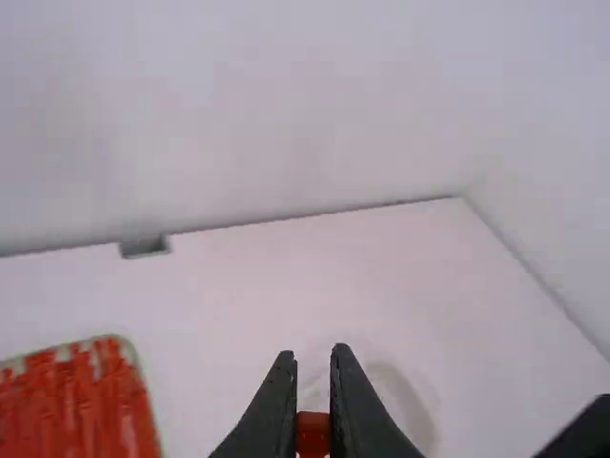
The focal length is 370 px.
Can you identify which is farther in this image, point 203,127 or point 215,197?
point 215,197

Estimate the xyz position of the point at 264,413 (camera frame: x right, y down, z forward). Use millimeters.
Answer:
(-8, 30, 62)

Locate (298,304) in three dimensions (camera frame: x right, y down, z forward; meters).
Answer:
(-0.021, 0.106, 0.548)

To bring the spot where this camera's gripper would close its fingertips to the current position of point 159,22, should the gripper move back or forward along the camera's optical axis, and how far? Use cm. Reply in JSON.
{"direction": "forward", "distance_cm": 23.7}

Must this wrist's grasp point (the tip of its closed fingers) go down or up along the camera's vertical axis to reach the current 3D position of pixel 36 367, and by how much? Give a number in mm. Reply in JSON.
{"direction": "down", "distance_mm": 95}

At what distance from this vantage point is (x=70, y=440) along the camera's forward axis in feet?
1.083

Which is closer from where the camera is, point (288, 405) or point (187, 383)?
point (288, 405)

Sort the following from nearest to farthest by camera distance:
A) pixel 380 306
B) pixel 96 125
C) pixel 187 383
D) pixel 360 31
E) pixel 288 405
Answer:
pixel 288 405 → pixel 96 125 → pixel 187 383 → pixel 360 31 → pixel 380 306

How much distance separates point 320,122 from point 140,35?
0.263m

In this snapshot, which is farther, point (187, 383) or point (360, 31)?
point (360, 31)

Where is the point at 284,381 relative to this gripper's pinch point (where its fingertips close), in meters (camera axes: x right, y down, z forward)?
(-0.006, -0.005, -0.021)

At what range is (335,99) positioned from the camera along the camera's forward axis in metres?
0.516

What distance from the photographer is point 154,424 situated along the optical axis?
0.368 metres

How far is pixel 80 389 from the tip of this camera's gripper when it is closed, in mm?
366

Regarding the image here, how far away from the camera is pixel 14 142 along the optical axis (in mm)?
352

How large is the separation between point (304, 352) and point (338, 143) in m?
0.321

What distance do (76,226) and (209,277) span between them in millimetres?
176

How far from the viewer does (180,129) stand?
43.0 centimetres

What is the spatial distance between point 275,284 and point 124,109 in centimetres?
30.2

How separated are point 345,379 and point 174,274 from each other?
466 millimetres

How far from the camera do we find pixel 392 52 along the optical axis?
49.9 centimetres

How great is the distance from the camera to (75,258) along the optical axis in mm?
456

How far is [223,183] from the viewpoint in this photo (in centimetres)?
53.4

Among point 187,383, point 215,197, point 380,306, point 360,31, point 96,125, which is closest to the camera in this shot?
point 96,125

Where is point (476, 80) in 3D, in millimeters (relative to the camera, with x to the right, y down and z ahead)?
(283, -264, 642)

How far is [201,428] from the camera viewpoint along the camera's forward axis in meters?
0.391

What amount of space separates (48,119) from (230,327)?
0.987 ft
